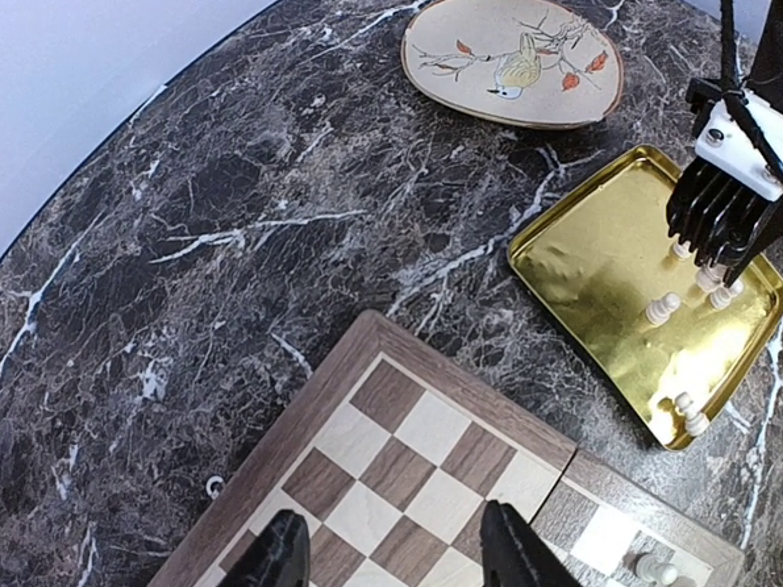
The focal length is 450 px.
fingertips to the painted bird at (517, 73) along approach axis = 33.1 cm
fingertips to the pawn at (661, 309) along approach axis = 16.5 cm
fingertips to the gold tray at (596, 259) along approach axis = 20.5 cm
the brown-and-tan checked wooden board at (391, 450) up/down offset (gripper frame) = 8.3 cm down
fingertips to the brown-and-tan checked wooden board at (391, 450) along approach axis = 11.1 cm
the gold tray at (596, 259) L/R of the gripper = right
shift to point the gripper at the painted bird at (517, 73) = 11.0 cm to the right, 11.5 cm up
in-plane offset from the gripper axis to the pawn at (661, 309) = 17.4 cm to the right, 2.9 cm down
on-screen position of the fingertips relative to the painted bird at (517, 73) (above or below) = below
